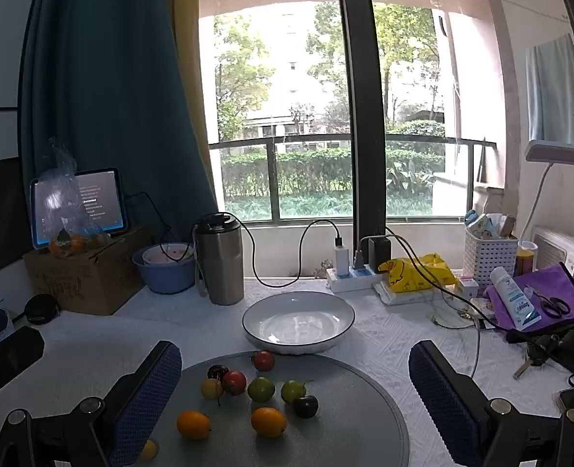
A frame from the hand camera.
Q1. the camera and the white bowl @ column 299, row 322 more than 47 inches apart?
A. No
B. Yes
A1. A. No

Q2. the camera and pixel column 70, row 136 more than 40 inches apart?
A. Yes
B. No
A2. B. No

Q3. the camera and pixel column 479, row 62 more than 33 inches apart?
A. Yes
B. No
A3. A. Yes

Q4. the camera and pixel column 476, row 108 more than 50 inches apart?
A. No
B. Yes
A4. B. Yes

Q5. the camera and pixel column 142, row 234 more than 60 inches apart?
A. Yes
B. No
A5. B. No

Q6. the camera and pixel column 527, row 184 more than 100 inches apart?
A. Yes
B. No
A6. B. No

